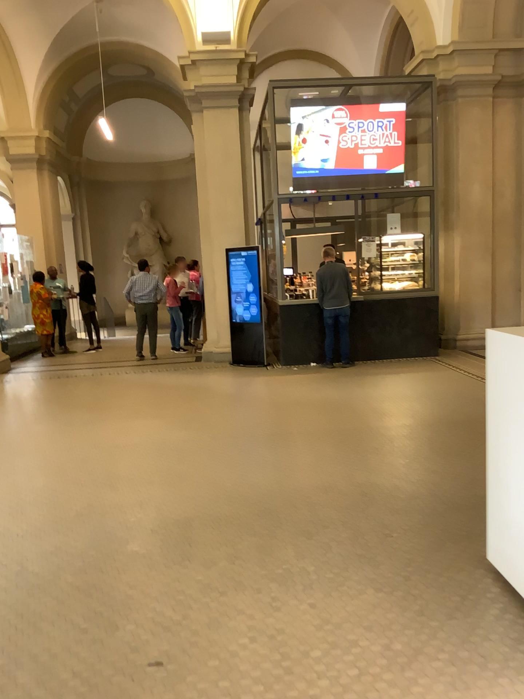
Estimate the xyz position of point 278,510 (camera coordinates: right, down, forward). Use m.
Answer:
(0.09, 1.00, 3.54)

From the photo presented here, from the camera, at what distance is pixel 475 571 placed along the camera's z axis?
9.10 feet

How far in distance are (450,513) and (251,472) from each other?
1.44m

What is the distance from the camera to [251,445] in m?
4.83

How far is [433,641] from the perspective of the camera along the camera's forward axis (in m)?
2.27

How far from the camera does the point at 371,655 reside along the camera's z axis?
221 centimetres

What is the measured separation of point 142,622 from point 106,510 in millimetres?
1281

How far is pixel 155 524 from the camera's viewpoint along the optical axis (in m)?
3.43

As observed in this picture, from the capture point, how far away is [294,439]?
193 inches

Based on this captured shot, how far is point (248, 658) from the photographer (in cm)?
222

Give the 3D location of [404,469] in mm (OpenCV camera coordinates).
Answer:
(996, 864, 4105)

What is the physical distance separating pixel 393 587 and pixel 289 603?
49cm

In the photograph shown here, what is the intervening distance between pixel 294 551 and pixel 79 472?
205 centimetres

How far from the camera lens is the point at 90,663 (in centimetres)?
224

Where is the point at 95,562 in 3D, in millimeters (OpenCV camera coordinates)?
(-870, 1116, 3016)

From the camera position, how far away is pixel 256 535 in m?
3.23
